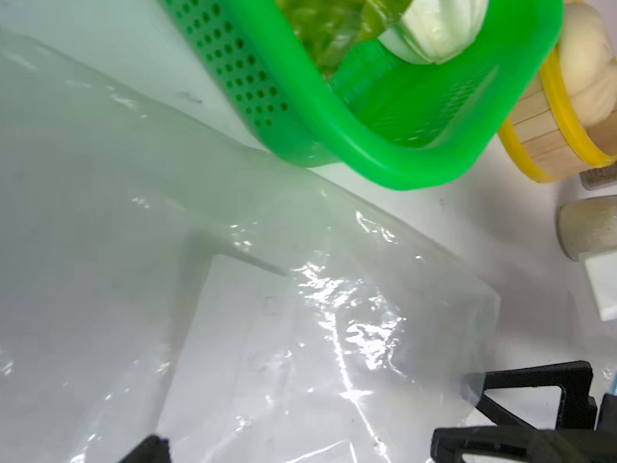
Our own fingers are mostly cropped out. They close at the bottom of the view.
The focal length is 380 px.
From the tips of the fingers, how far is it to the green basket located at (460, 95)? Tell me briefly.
Around 18.6 cm to the green basket.
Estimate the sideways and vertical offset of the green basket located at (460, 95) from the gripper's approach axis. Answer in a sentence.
Move the gripper 6.5 cm to the right and 5.4 cm up.
